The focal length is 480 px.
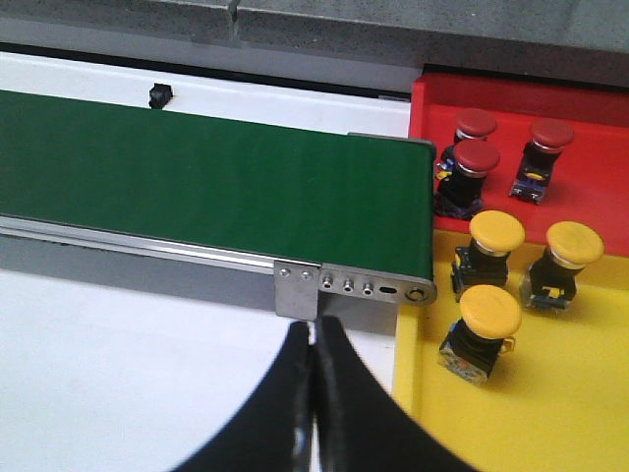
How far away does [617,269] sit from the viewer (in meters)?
0.398

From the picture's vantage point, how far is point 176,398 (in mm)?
341

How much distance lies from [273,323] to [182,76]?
15.21 inches

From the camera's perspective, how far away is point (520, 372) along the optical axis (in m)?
0.355

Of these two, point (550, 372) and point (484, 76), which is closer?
point (550, 372)

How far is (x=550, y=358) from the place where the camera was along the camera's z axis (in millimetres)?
363

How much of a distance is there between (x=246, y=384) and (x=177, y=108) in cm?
35.9

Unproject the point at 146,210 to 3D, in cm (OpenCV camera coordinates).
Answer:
(-12.4, -1.0, 36.5)

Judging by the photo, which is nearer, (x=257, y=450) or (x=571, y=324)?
(x=257, y=450)

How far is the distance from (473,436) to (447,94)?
1.293ft

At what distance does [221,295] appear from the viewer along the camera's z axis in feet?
1.309

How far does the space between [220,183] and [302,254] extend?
97 millimetres

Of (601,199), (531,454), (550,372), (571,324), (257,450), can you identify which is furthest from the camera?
(601,199)

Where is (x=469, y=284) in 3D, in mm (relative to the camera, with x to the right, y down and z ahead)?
(123, 47, 377)

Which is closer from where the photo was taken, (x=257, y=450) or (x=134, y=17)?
(x=257, y=450)

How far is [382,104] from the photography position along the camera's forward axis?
23.38 inches

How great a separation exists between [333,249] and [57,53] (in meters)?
0.526

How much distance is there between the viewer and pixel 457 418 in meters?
0.332

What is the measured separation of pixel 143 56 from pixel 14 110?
219 mm

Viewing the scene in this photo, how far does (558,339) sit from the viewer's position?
374 mm

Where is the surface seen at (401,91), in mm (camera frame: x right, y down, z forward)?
(111, -164, 599)

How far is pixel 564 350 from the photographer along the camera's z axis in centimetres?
36.8

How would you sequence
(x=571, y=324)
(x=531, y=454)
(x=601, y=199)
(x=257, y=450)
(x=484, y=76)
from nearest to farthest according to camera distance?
(x=257, y=450), (x=531, y=454), (x=571, y=324), (x=601, y=199), (x=484, y=76)
